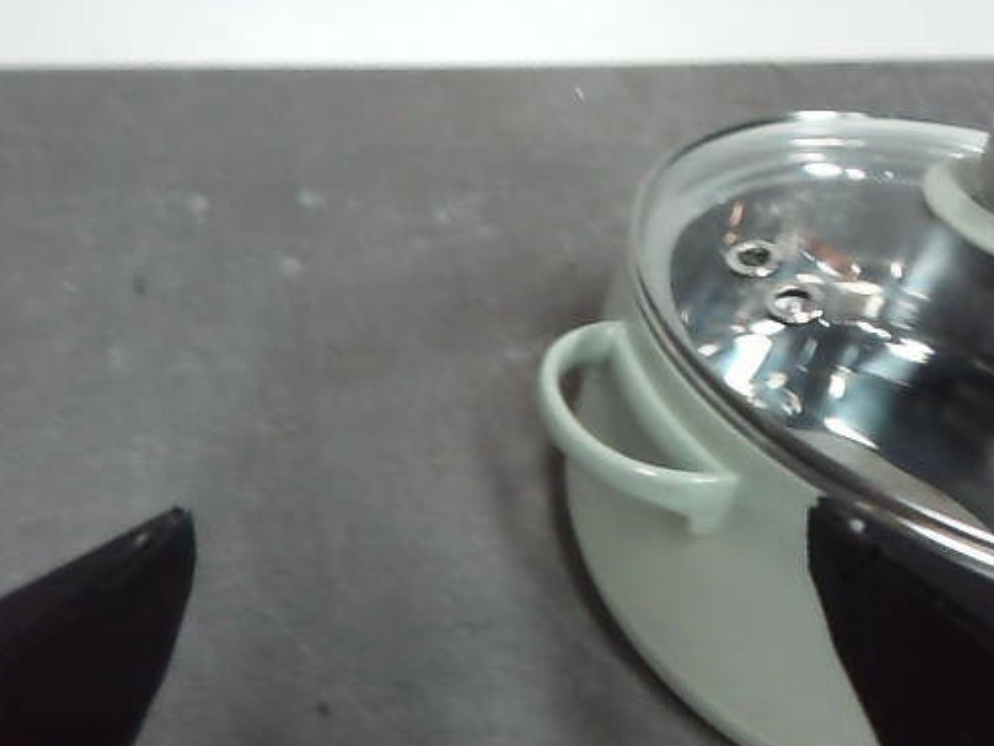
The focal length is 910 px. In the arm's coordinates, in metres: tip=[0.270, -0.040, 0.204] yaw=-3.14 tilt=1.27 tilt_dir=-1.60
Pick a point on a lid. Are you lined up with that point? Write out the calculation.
Lid: at (892, 335)
Spot straight below the gripper: below the picture
Offset right in the picture ≈ 0.189 m
Offset up in the picture ≈ 0.244 m
Picture right, in the arm's axes = (cos(yaw), sin(yaw)) = (cos(-3.14), sin(-3.14)) = (-1.000, -0.002)
Picture up, in the arm's axes = (-sin(yaw), cos(yaw)) = (0.002, -1.000)
Move = offset right * picture right + offset up * picture up = 0.189 * (-1.000, -0.002) + 0.244 * (0.002, -1.000) = (-0.189, -0.244) m
New position = tip + move = (0.270, -0.040) + (-0.189, -0.244) = (0.081, -0.284) m
Distance to move = sqrt((-0.189)^2 + (-0.244)^2) = 0.309 m
Lined up (within 0.02 m)? 0.309 >= 0.02, so no
